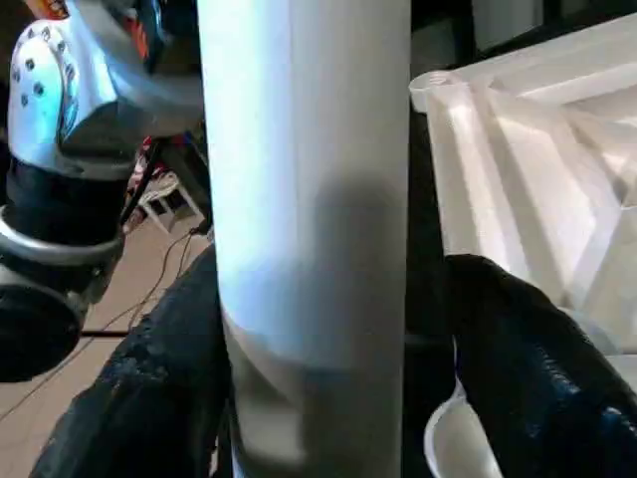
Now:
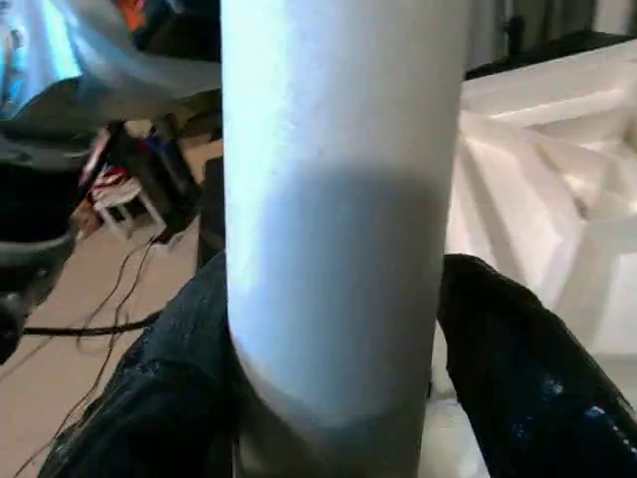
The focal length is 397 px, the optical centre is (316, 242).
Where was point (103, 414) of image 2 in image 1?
on the gripper
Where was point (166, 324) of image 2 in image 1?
on the gripper
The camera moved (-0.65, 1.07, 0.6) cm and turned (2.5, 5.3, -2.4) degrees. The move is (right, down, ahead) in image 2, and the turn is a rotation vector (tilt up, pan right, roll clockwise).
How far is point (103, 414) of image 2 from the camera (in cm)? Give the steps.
Same point in image 1: it moves with the camera, so can't triangulate
Depth by eye: about 5.8 cm
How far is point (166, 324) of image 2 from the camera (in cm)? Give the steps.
Same point in image 1: it moves with the camera, so can't triangulate
Depth by eye: about 7.1 cm
